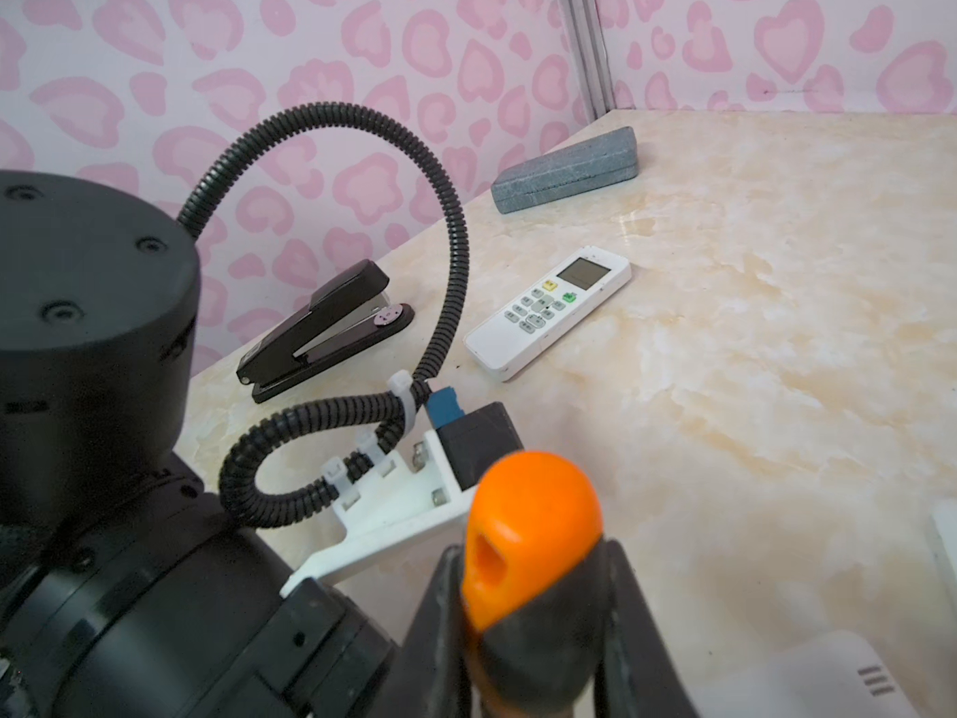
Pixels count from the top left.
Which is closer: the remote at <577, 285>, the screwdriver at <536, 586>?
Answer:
The nearer one is the screwdriver.
